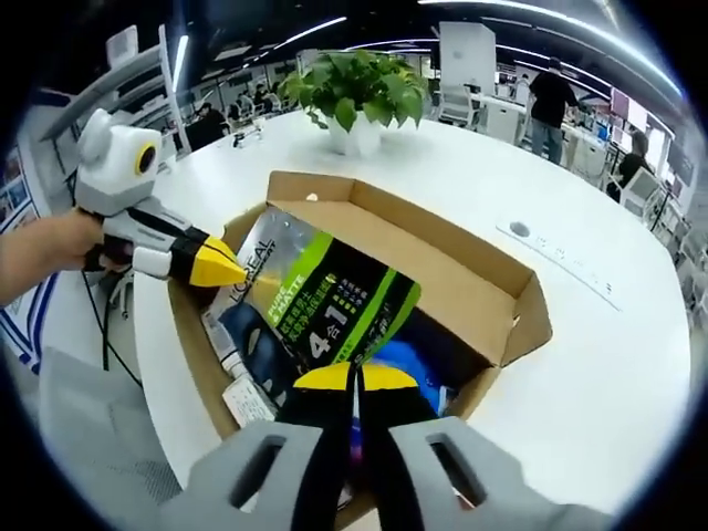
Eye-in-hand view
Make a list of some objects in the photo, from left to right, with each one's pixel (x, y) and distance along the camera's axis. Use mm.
white small box: [242, 398]; 133 mm
white office chair: [247, 105]; 4728 mm
white office chair: [277, 106]; 4388 mm
green potted plant: [351, 95]; 427 mm
blue plastic package: [401, 355]; 161 mm
white office chair: [456, 107]; 2390 mm
open cardboard box: [493, 305]; 190 mm
white office chair: [502, 123]; 2005 mm

